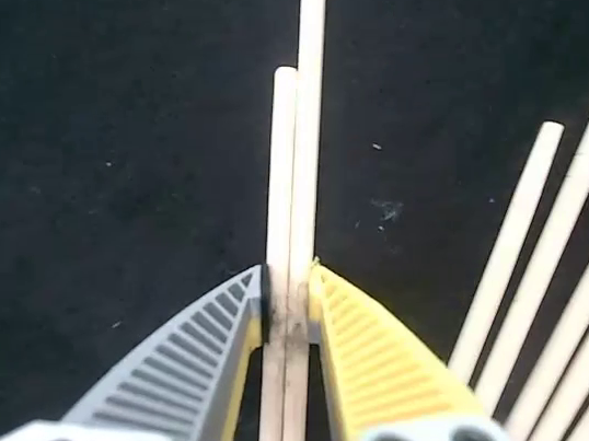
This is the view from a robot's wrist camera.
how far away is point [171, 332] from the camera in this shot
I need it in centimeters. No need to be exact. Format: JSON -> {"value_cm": 10}
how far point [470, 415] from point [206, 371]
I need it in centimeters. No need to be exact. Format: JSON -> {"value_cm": 5}
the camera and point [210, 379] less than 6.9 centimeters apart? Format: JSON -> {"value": false}
